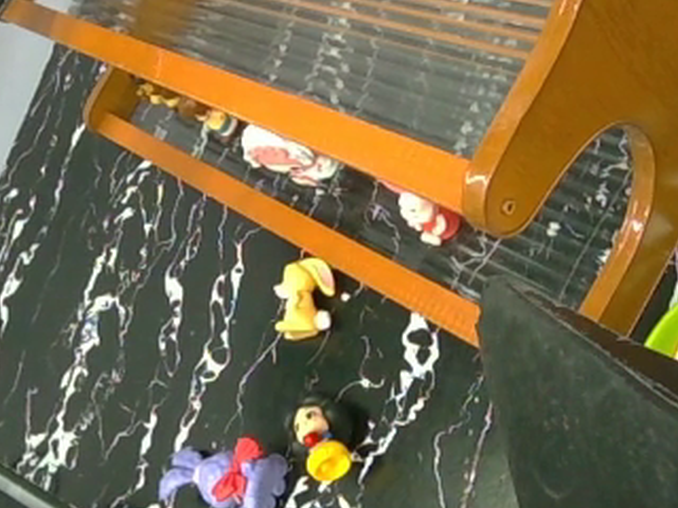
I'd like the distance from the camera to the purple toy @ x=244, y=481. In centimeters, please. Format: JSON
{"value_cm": 47.9}
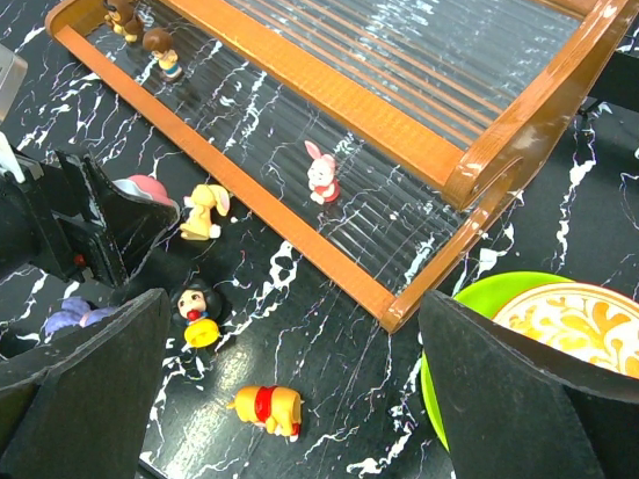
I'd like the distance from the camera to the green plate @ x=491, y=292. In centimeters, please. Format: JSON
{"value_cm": 32.2}
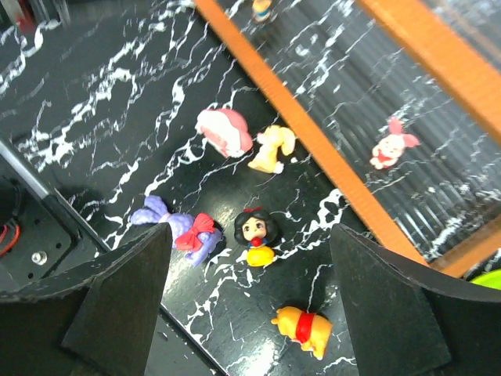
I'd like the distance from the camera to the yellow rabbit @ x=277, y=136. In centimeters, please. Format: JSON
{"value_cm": 30.4}
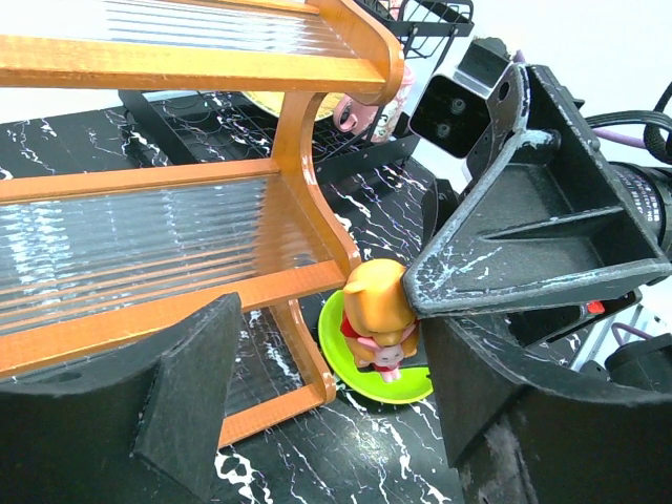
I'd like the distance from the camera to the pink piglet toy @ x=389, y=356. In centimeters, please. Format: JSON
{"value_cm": 14.0}
